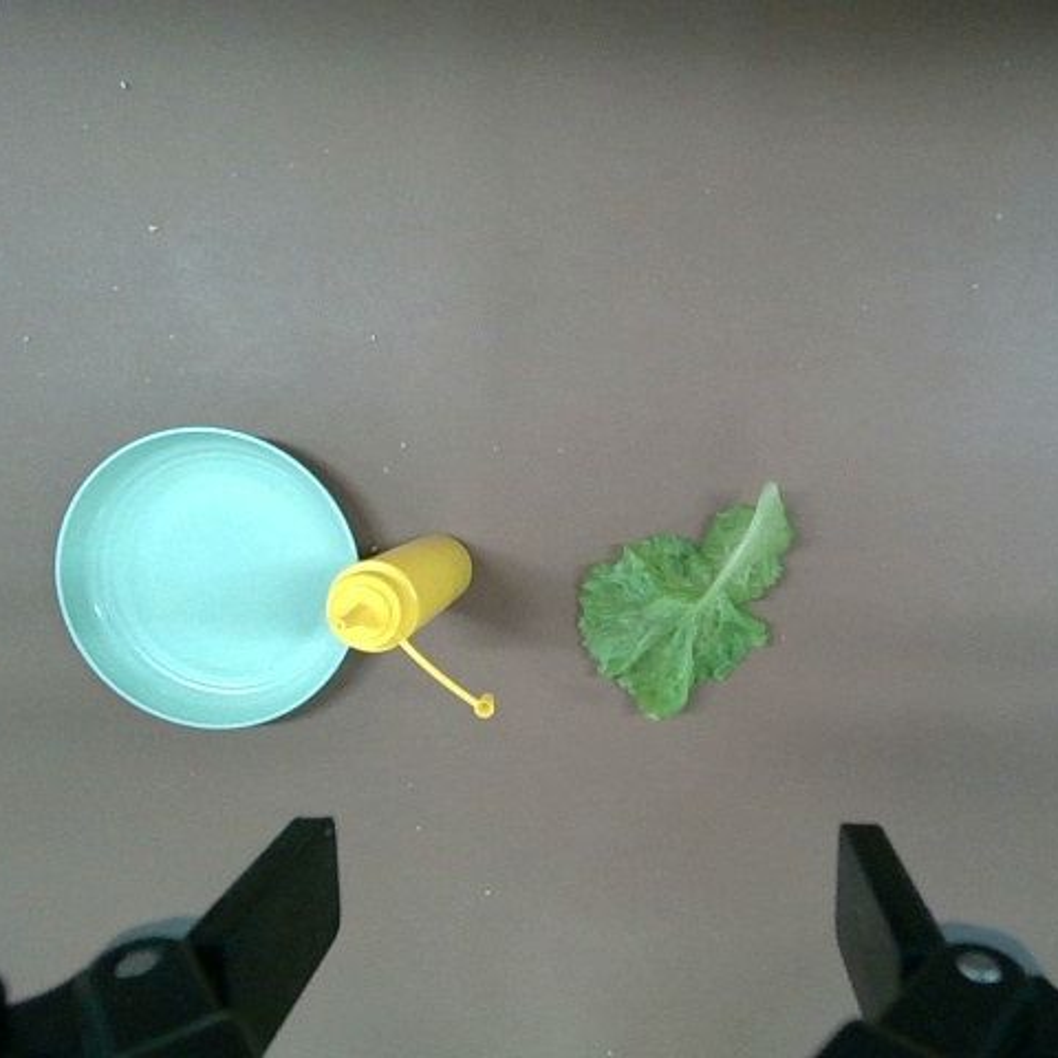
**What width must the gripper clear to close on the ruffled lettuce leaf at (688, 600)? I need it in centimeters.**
I'd put it at 10.0 cm.

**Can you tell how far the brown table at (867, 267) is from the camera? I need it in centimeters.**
Roughly 54.8 cm from the viewpoint.

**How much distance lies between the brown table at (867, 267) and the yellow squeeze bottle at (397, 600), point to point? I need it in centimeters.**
35.7 cm

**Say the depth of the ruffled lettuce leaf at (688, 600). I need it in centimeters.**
I'd say 55.6 cm.

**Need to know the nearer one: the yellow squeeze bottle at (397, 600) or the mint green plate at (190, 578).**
The yellow squeeze bottle is nearer.

